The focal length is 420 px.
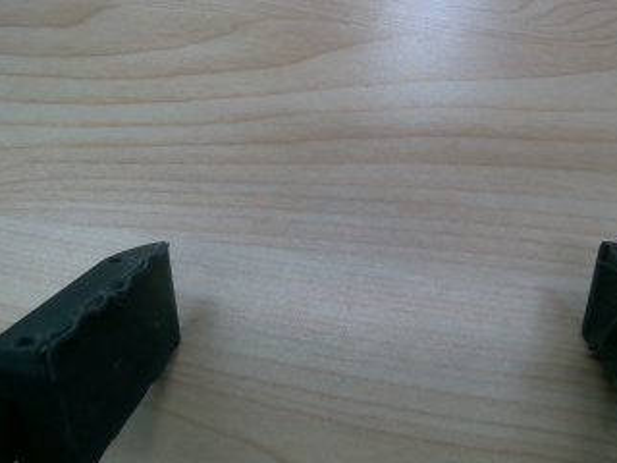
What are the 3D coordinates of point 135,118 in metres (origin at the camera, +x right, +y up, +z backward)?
(-0.051, 0.034, -0.129)

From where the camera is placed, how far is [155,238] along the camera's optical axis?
0.110 meters

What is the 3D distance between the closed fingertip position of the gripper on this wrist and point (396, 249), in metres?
0.009

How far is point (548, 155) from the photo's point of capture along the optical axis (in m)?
0.113

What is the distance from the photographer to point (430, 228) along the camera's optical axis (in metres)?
0.105

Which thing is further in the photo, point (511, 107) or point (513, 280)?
point (511, 107)

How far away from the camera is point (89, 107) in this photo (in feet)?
0.435

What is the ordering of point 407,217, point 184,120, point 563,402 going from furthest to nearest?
1. point 184,120
2. point 407,217
3. point 563,402

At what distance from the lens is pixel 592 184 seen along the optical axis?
0.354 ft

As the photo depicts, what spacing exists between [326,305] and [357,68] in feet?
0.255

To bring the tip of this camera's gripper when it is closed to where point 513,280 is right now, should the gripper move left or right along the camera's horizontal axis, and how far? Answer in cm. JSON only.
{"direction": "right", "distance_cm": 3.1}

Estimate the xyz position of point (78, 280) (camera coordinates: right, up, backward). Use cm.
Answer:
(-3.7, -0.8, -7.1)

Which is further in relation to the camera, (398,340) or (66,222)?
(66,222)

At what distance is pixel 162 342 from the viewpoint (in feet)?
0.271

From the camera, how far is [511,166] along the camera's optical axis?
0.367ft

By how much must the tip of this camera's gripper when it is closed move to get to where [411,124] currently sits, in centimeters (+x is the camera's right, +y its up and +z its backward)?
(1.2, 3.8, -1.0)

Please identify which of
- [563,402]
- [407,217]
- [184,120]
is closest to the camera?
[563,402]

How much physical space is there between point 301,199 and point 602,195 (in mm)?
81

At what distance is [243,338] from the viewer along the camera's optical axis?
9.7 centimetres

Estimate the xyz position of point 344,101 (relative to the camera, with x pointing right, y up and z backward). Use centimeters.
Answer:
(1.1, 3.9, -12.7)

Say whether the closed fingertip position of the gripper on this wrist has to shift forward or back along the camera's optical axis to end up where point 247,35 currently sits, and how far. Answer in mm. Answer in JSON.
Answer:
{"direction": "forward", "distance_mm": 31}

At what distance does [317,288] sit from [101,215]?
61 mm

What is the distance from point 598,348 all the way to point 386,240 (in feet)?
0.171

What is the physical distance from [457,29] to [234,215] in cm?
9.8

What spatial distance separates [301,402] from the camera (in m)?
0.089

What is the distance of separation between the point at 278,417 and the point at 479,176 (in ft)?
0.259

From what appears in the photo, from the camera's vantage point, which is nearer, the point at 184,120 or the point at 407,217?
the point at 407,217
